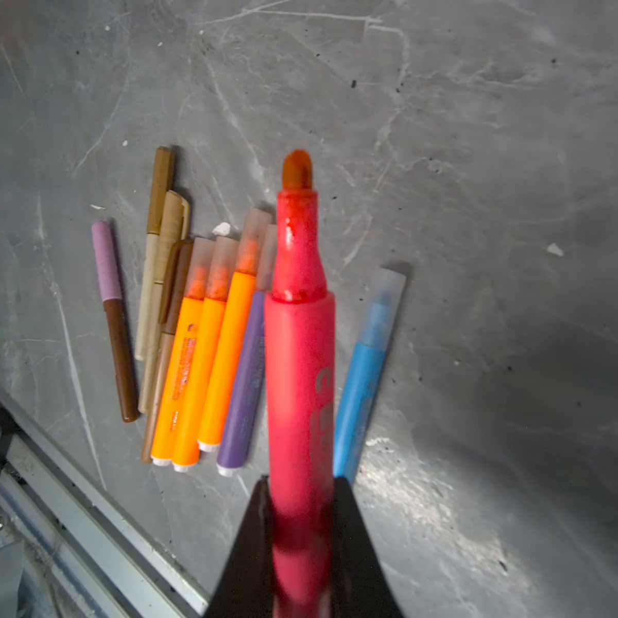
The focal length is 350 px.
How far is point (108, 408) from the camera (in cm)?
25.0
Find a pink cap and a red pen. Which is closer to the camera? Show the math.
Pink cap: at (106, 260), depth ≈ 25.0 cm
Red pen: at (301, 301), depth ≈ 6.4 cm
Depths: 6.4 < 25.0
Answer: red pen
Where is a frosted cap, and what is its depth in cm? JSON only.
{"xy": [387, 284], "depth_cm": 16.5}
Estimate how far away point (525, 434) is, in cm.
14.7
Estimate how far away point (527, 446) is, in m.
0.146
